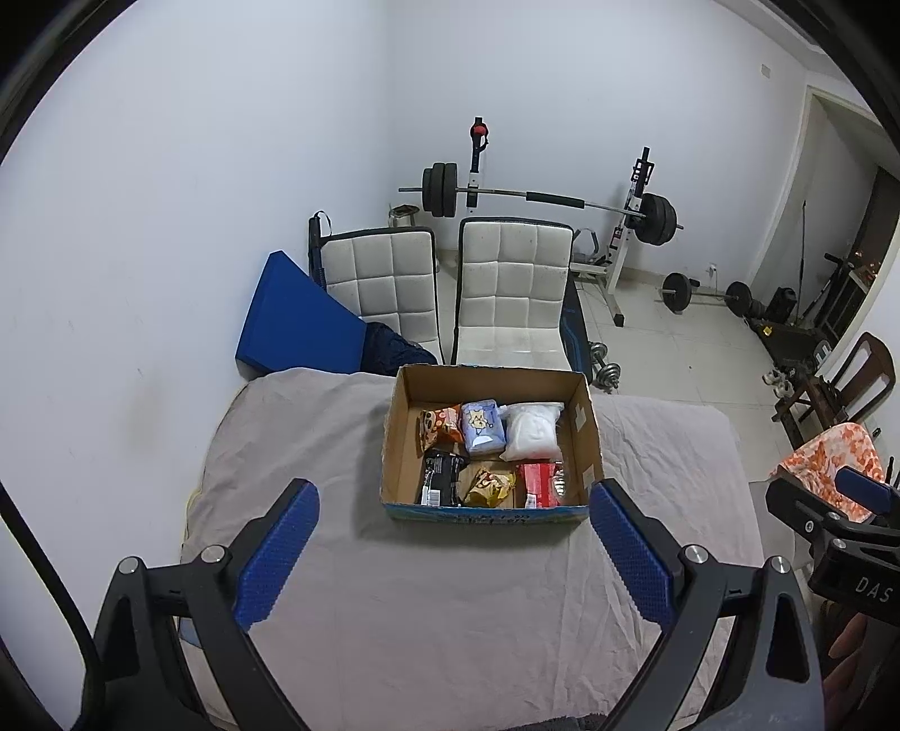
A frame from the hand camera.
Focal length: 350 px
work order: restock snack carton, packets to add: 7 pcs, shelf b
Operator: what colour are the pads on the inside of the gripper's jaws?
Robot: dark blue
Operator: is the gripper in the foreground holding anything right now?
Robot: no, its jaws are open and there's nothing between the blue pads.
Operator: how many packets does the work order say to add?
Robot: it says to add 7 pcs.
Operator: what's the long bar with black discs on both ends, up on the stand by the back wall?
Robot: it's a barbell loaded with weight plates.
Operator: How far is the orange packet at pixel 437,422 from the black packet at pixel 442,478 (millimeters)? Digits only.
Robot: 99
